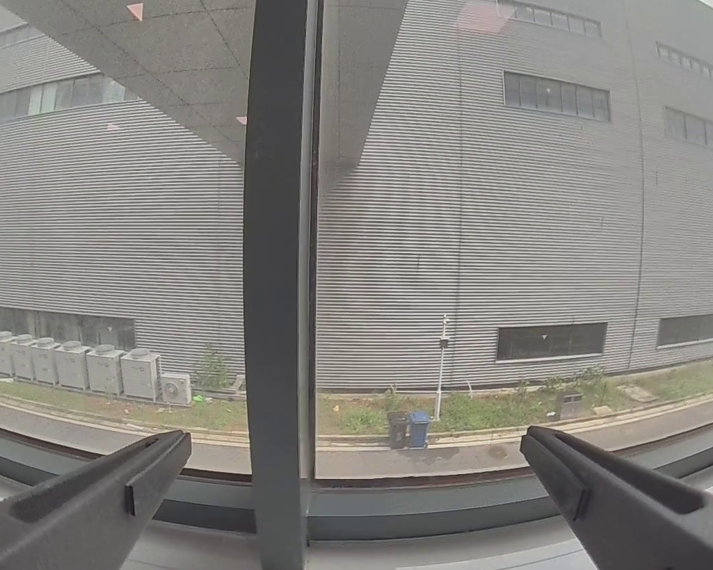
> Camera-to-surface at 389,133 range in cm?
51.6
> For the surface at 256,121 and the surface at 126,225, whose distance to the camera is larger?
surface at 126,225
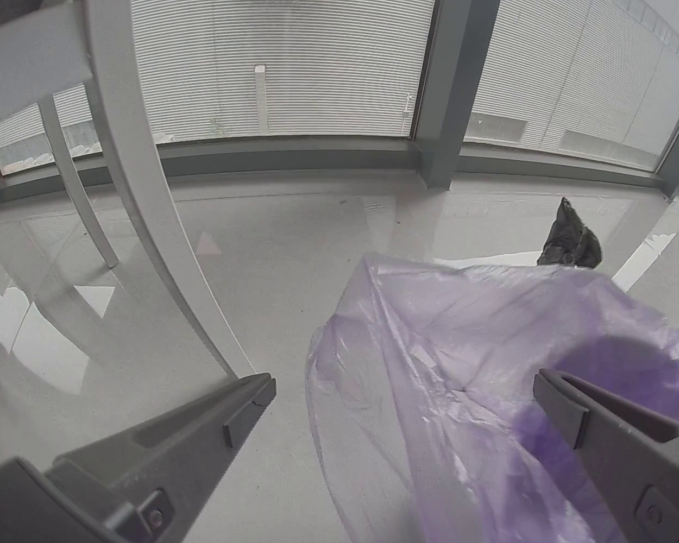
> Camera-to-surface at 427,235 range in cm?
55.0
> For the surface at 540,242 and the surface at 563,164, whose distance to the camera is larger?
surface at 563,164
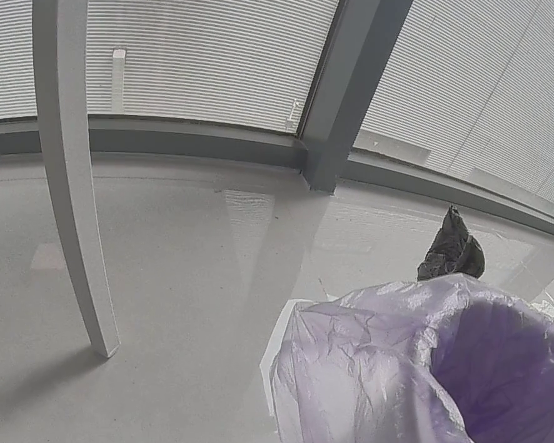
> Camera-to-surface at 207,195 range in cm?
66.5
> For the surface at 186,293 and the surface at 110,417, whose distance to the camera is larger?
surface at 186,293
